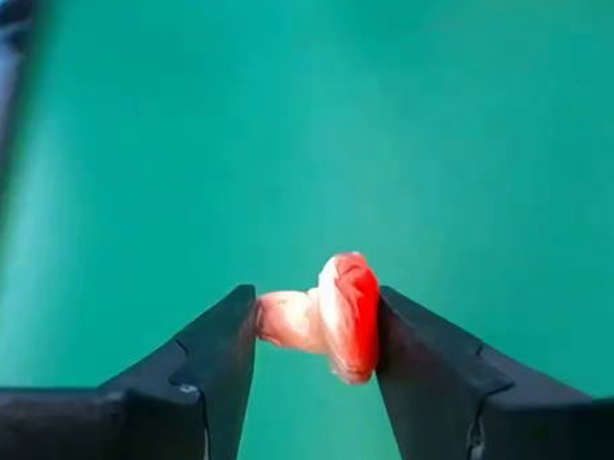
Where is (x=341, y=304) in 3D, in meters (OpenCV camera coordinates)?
(0.007, 0.016, 0.094)

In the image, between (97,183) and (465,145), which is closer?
(465,145)

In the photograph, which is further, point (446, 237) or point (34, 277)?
point (34, 277)

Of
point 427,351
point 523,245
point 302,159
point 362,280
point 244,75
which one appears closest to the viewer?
point 427,351

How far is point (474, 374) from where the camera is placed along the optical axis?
67 mm

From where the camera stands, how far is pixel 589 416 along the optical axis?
0.145 feet

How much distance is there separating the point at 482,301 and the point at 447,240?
0.045 m

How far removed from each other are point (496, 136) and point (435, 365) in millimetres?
273

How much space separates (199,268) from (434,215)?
0.183m

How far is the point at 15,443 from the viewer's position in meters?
0.033

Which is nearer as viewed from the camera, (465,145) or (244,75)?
(465,145)

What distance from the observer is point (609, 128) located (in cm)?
29.0

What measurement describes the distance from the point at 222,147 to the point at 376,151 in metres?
0.132

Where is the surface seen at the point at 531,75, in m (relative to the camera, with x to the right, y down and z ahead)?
(0.154, -0.106, 0.313)

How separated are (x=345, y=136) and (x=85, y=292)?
0.865ft

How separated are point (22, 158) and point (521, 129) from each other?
47.4 cm

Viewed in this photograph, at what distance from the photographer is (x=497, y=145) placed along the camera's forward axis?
0.307 metres

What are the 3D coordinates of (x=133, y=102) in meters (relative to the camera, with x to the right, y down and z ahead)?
(-0.171, -0.126, 0.418)

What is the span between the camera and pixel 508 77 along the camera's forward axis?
31.7cm

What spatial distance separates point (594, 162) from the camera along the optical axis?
287 mm

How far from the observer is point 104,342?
0.356 m

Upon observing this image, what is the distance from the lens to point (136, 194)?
387 millimetres

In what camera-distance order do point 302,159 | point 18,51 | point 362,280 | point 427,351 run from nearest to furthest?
point 427,351, point 362,280, point 302,159, point 18,51
